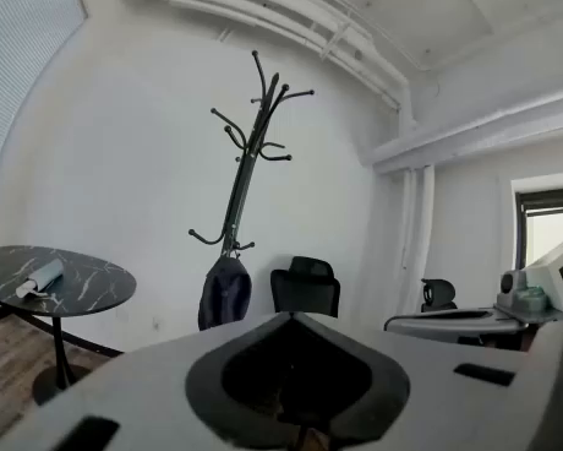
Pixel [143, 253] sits 100.6 cm from the camera.
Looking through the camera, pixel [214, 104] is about 117.1 cm away.
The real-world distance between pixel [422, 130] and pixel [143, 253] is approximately 212.3 cm.
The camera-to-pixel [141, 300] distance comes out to 98.9 cm.
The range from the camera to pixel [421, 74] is 134.9 cm.
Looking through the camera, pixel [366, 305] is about 162.6 cm away.
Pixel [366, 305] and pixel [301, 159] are 148.8 cm apart.
